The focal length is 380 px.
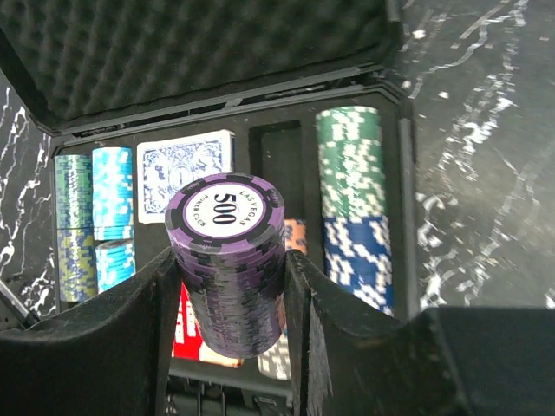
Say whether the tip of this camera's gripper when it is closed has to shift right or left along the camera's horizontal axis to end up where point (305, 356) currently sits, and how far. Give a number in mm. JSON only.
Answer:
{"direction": "right", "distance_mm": 25}

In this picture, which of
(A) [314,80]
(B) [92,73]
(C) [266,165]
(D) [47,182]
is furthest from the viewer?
(D) [47,182]

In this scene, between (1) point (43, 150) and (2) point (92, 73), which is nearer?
(2) point (92, 73)

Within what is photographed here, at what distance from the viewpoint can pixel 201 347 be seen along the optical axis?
0.917 ft

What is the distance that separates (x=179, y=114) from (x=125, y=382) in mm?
253

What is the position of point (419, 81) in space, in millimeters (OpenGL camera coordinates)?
(102, 92, -278)

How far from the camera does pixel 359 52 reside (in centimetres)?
24.9

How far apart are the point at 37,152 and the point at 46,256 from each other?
0.130m

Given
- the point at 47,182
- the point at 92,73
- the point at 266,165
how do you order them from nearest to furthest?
1. the point at 266,165
2. the point at 92,73
3. the point at 47,182

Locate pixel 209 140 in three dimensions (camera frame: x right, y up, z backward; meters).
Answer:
(-0.051, 0.050, -0.278)

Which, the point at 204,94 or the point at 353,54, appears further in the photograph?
the point at 204,94

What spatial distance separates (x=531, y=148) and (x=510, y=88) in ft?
0.137

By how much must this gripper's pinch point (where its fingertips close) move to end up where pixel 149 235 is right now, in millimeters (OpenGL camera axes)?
(-89, -4, -160)

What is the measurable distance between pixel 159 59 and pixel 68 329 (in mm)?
270

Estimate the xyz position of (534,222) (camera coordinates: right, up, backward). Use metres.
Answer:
(0.165, -0.009, -0.252)

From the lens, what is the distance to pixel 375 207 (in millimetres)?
229

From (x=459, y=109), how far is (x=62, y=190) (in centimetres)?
33.2

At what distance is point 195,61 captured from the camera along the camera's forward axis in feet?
0.928

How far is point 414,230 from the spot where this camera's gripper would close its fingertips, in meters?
0.132

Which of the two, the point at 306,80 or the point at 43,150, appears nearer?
the point at 306,80

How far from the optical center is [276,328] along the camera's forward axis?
15.5 centimetres

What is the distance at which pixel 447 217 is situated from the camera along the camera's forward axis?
0.271 meters

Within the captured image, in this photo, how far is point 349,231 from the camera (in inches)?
8.98

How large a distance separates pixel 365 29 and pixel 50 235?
411 millimetres

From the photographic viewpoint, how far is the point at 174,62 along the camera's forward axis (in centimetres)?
28.9

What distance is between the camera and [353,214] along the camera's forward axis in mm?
228

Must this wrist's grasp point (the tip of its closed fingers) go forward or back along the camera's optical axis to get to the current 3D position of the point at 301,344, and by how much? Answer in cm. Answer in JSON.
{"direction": "back", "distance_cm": 4.6}
